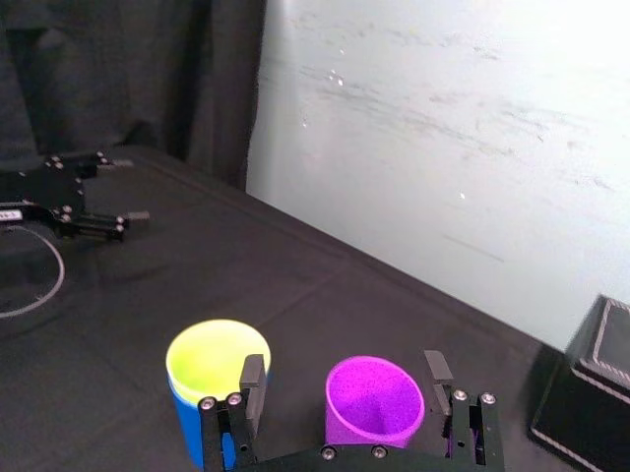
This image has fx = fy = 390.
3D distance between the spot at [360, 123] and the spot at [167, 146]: 0.43 m
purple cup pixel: [374, 398]
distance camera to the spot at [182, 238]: 0.53 m
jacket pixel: not in the image
